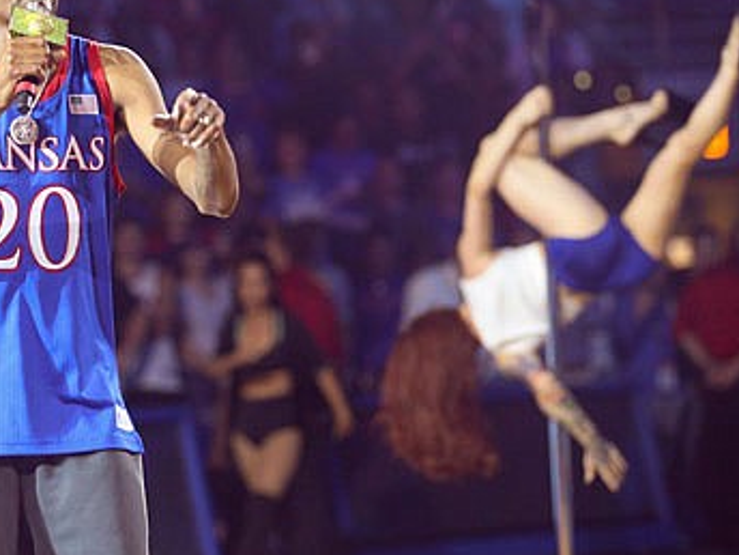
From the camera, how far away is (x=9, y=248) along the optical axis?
385cm

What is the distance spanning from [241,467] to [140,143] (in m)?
6.56

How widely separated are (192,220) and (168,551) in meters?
2.54

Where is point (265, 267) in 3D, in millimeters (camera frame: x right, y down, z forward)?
(-504, -47, 10186)

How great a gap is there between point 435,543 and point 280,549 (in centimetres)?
84

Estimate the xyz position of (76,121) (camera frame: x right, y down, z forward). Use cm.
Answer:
(-55, -29, 395)

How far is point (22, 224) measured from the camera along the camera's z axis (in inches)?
152

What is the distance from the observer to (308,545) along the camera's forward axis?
1036 cm

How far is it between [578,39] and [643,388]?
334 centimetres

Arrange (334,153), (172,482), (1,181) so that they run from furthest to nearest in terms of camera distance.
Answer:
(334,153) → (172,482) → (1,181)

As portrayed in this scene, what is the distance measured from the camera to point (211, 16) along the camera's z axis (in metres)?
14.0

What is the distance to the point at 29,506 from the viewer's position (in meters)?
3.91

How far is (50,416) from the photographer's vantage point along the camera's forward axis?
3.84 meters

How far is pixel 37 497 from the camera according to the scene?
390 cm

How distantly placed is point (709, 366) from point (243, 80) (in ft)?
11.6

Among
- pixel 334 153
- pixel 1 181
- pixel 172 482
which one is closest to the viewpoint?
pixel 1 181

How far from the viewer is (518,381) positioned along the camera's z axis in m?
11.2

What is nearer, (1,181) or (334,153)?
(1,181)

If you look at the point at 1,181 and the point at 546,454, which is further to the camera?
the point at 546,454

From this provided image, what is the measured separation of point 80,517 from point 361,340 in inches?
348

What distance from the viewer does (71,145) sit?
3.92 meters

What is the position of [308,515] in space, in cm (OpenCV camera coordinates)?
(-30, 117, 1037)

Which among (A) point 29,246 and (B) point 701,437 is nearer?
(A) point 29,246
